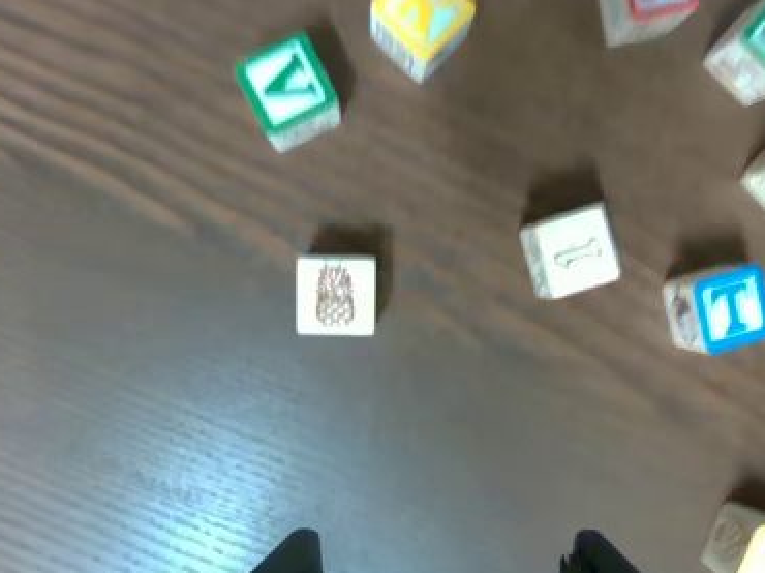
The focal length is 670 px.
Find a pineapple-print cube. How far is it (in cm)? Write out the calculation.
Location: (335, 278)
Opposite edges: (296, 295), (375, 295)
Size in the image = 375 − 296 = 79 px
True size ≈ 3.0 cm
Depth = focal length × true size / size in the image = 670 × 3.0 / 79 = 25.4 cm
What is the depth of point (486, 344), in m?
0.299
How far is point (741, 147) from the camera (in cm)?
30.2
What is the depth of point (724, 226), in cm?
30.5
